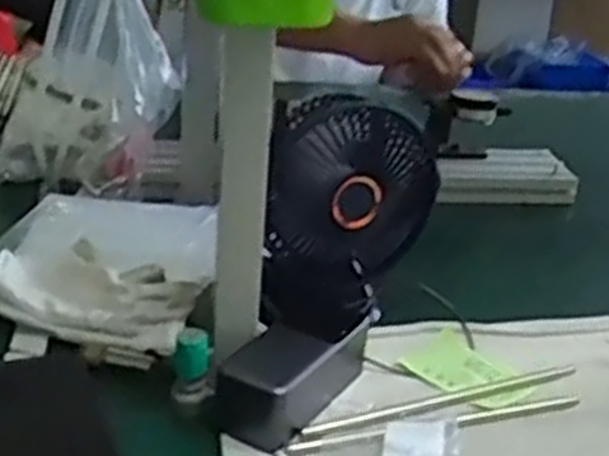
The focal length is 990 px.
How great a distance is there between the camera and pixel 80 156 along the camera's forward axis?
1.08 meters

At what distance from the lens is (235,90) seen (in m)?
0.63

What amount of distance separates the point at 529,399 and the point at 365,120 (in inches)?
9.76

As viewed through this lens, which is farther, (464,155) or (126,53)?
(464,155)

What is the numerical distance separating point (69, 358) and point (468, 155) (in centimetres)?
59.9

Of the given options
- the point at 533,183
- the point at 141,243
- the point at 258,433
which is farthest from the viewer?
the point at 533,183

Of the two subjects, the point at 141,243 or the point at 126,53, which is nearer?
the point at 141,243

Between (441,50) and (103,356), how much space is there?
28.26 inches

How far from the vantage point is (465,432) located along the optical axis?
0.68 meters

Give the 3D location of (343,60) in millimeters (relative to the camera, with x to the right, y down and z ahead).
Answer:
(55, -232, 1365)

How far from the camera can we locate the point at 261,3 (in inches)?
21.15

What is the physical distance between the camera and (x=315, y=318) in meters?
0.79

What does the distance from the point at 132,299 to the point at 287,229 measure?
13.7 cm

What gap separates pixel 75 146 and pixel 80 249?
0.26m

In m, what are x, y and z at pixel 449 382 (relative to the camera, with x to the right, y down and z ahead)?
(0.110, 0.118, 0.746)

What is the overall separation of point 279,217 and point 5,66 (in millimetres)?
655

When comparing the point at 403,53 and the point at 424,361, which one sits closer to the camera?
the point at 424,361

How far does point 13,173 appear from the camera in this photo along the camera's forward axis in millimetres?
1054

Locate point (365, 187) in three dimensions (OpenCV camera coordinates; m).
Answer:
(0.047, -0.031, 0.756)

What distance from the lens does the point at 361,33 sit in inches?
51.00

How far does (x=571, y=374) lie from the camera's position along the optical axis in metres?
0.78

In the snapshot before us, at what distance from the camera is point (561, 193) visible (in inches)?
45.15

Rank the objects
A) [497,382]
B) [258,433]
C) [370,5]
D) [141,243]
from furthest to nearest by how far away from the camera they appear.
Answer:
1. [370,5]
2. [141,243]
3. [497,382]
4. [258,433]
